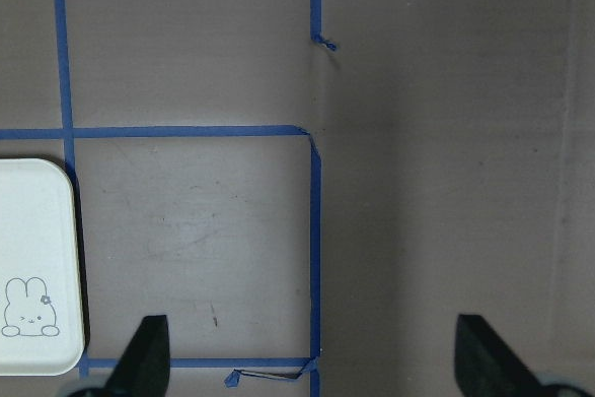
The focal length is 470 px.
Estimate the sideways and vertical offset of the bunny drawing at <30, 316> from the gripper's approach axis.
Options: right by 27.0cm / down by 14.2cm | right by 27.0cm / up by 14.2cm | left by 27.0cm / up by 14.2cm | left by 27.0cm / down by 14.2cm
left by 27.0cm / down by 14.2cm
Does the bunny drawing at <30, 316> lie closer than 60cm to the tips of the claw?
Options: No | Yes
Yes
